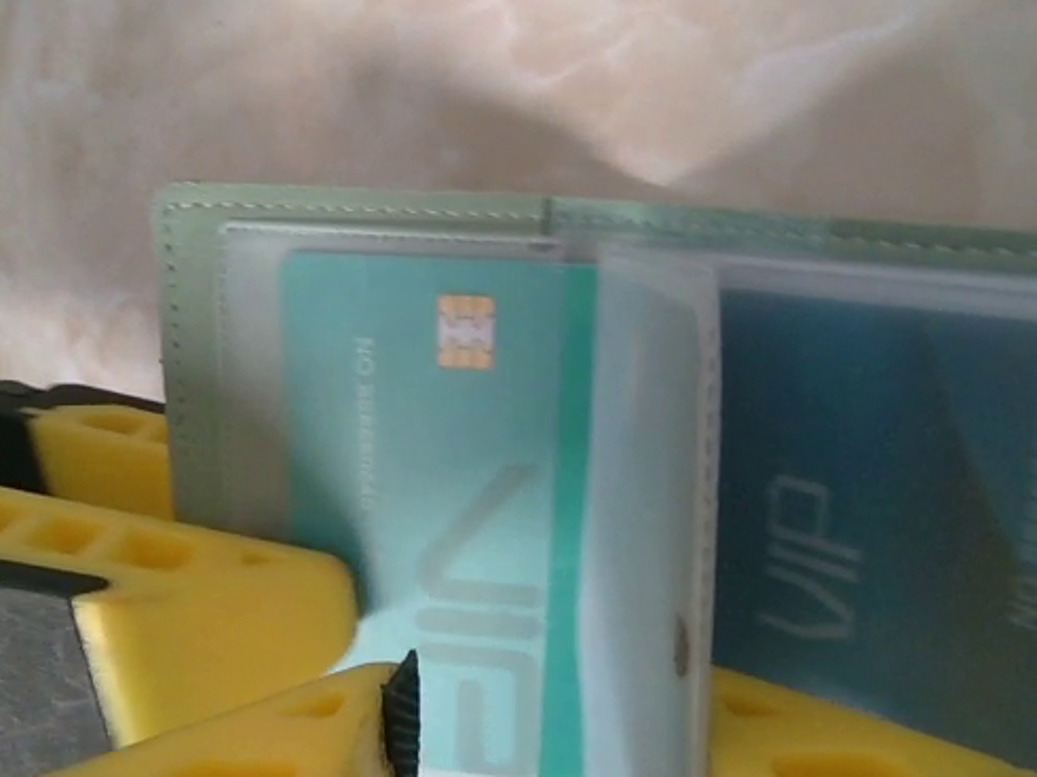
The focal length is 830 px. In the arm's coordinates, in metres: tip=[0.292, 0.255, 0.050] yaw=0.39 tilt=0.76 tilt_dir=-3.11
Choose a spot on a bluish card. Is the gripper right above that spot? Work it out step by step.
Bluish card: at (926, 463)
Going straight down, the gripper lands at: (719, 584)
Gap right in the picture ≈ 0.031 m
Gap up in the picture ≈ 0.027 m
Picture right, in the arm's axes = (cos(yaw), sin(yaw)) = (cos(0.39), sin(0.39)) = (0.925, 0.380)
Picture up, in the arm's axes = (-sin(yaw), cos(yaw)) = (-0.380, 0.925)
Move = gap right × picture right + gap up × picture up = 0.031 × (0.925, 0.380) + 0.027 × (-0.380, 0.925) = (0.018, 0.037) m
Goal = tip + move = (0.292, 0.255) + (0.018, 0.037) = (0.310, 0.292) m
Length of the move = √(0.018² + 0.037²) = 0.041 m
Lined up (within 0.02 m)? 0.041 ≥ 0.02, so no
